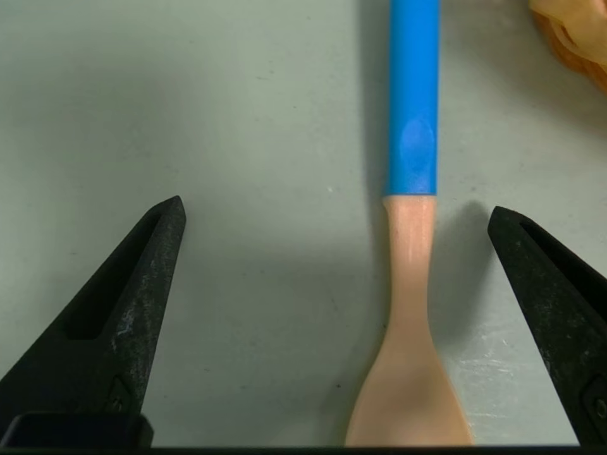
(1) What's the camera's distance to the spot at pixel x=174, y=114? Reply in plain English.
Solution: The distance between the lens and the spot at pixel x=174, y=114 is 0.131 meters.
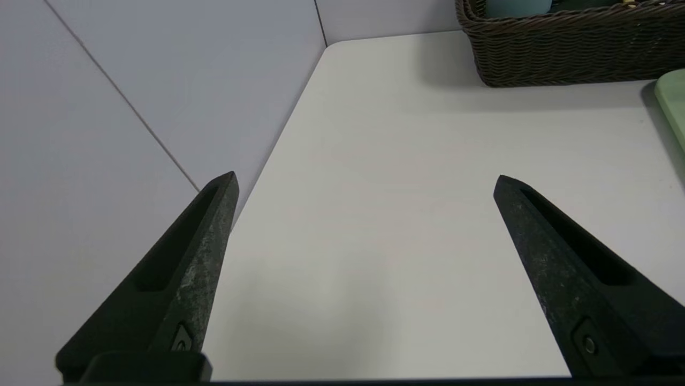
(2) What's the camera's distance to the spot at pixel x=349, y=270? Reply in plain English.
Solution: The distance between the lens and the spot at pixel x=349, y=270 is 0.317 meters.
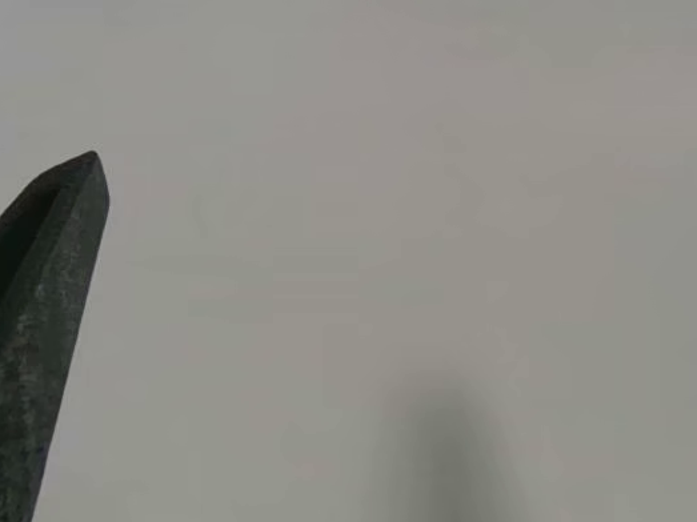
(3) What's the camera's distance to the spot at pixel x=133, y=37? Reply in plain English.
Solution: The distance between the lens and the spot at pixel x=133, y=37 is 0.311 meters.
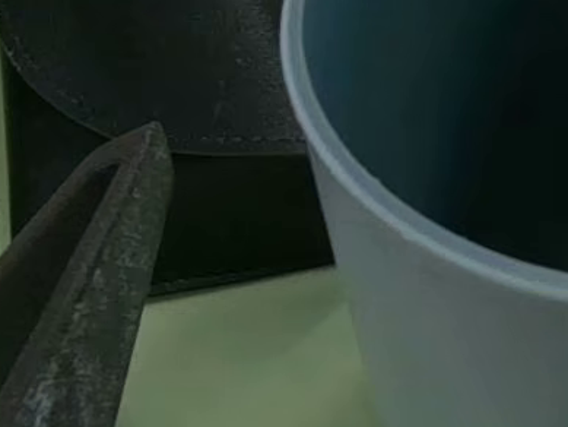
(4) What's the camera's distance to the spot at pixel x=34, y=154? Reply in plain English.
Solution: The distance between the lens and the spot at pixel x=34, y=154 is 0.207 meters.
